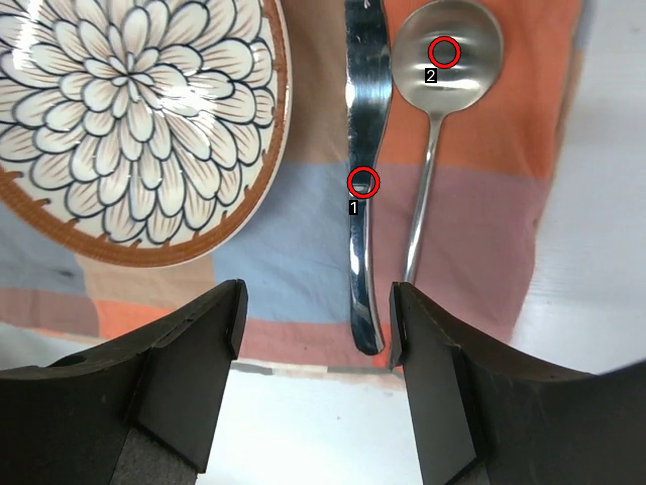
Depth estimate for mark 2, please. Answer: 171 millimeters.
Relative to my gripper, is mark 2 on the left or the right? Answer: Right.
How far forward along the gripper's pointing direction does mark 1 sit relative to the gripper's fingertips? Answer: 78 millimeters.
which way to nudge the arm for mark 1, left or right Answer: Right.
